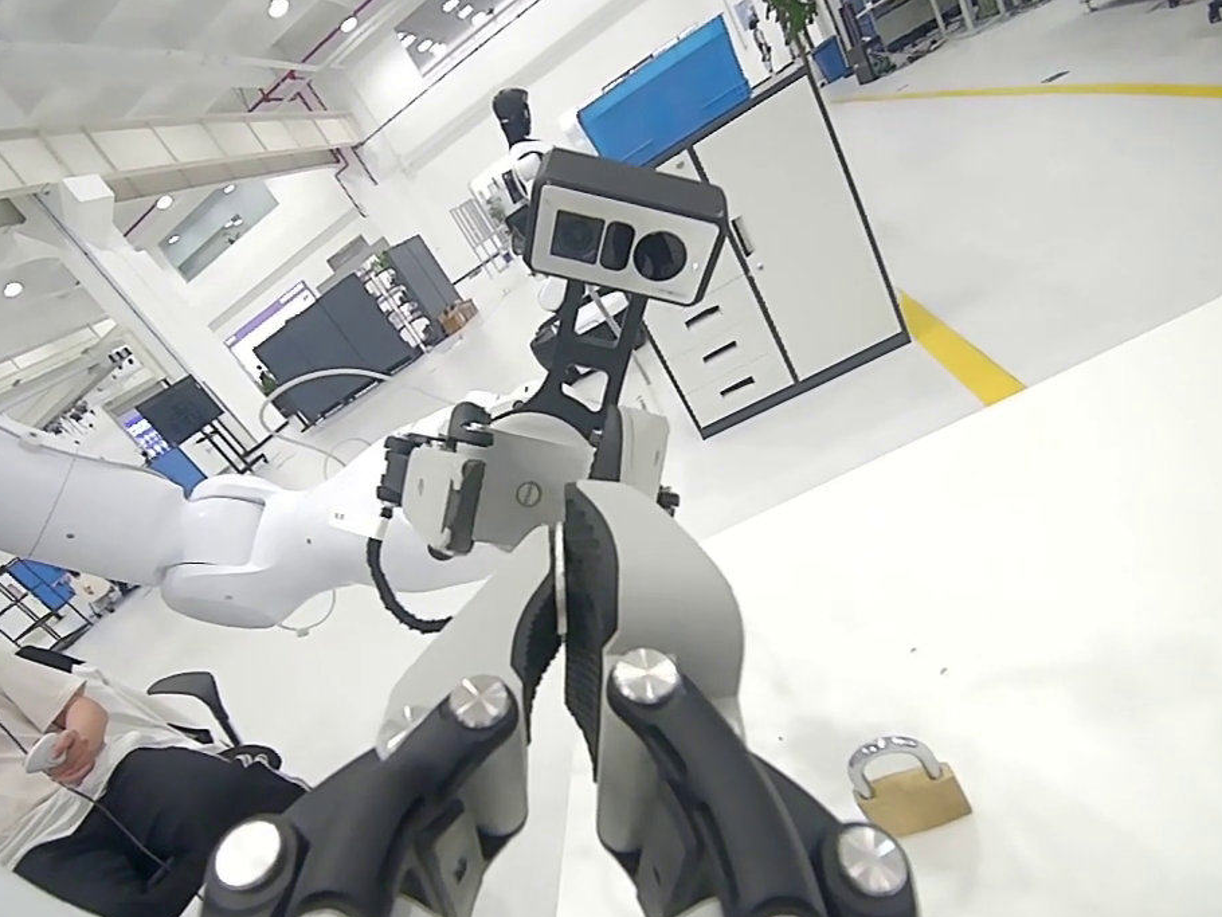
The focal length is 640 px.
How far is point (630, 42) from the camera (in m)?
6.036
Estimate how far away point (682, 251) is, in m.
0.228
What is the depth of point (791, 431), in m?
2.192
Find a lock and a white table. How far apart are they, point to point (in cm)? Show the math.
Lock: at (909, 787), depth: about 28.7 cm
White table: at (1151, 603), depth: about 30.5 cm
Offset across the image: about 15.7 cm
Depth offset = 30.5 - 28.7 = 1.8 cm
Total distance = sqrt(offset across the image^2 + depth offset^2) = sqrt(15.7^2 + 1.8^2) = 15.8 cm
